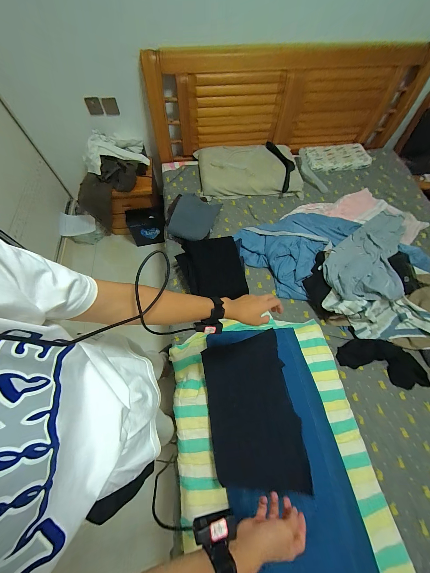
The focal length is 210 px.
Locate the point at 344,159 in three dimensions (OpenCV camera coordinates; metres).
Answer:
(1.056, -1.039, 1.751)

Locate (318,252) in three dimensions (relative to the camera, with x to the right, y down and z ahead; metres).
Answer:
(0.580, -0.189, 1.201)

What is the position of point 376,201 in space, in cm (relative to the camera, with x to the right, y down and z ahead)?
(122.1, -64.5, 162.2)

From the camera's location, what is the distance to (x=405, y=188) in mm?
1652

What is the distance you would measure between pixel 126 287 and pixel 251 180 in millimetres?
1459

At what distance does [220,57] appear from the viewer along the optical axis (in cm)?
127.3

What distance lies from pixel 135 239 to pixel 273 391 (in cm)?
180.4

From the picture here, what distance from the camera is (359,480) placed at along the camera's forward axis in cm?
74.3

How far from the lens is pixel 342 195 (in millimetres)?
1632

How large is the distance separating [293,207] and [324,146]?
2.415ft

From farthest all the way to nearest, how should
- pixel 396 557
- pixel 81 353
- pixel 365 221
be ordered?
1. pixel 365 221
2. pixel 396 557
3. pixel 81 353

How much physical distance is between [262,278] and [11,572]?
1187mm

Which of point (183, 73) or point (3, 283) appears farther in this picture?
point (183, 73)

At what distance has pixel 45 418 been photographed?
0.754ft

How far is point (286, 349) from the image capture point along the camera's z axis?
918mm

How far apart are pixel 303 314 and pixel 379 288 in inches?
14.42

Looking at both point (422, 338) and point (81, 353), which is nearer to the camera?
point (81, 353)

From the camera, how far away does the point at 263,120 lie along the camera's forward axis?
1.566 metres

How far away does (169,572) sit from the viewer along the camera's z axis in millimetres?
296

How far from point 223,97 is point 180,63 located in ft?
1.058

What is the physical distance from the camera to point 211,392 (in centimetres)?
83.9

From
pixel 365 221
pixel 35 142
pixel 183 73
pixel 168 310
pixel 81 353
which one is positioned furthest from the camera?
pixel 35 142

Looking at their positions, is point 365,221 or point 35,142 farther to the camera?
point 35,142
